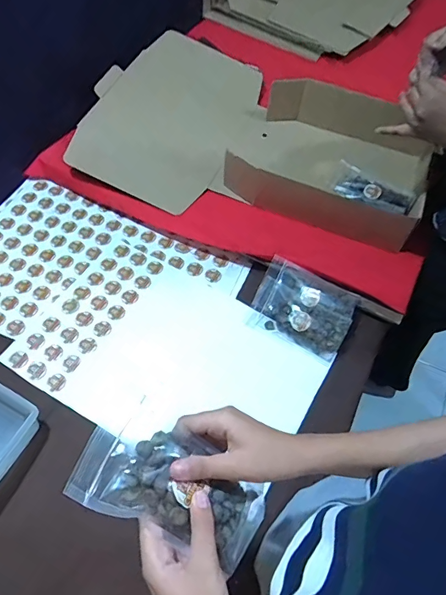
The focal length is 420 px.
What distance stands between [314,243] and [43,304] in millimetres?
524

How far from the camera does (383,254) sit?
81.9cm

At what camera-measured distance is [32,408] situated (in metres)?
0.613

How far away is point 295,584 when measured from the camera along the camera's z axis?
317 mm

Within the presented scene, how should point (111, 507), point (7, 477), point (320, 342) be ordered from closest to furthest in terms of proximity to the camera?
1. point (111, 507)
2. point (7, 477)
3. point (320, 342)

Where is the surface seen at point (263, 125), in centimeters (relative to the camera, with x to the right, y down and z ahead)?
(9.3, -38.9, 97.6)

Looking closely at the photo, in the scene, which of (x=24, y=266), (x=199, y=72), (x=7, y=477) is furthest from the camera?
(x=199, y=72)

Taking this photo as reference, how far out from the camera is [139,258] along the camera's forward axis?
812 millimetres

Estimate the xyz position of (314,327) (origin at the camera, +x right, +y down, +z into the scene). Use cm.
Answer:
(15.6, 5.2, 71.1)

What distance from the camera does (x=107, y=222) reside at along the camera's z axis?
2.803ft

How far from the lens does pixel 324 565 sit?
0.309 meters

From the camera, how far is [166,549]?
1.051 feet

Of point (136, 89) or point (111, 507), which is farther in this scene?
point (136, 89)

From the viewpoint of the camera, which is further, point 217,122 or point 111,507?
point 217,122

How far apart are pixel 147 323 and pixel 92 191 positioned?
0.999 feet

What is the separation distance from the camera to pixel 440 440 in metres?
0.374

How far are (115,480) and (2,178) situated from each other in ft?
2.477

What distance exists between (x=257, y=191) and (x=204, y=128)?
286 millimetres

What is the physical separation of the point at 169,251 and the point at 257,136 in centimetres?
37.3

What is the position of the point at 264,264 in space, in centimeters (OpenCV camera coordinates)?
(8.0, -6.2, 80.5)

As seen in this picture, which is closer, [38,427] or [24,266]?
[38,427]

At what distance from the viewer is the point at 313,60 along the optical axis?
3.932 feet

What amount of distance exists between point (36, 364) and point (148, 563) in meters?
0.456
